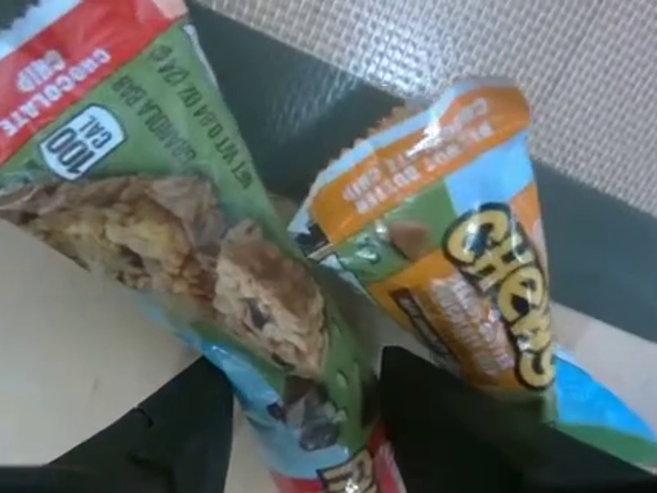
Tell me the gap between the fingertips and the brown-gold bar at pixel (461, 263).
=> My estimate: 4.6 centimetres.
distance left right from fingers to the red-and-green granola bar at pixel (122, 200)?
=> Estimate: 3.1 centimetres to the left.
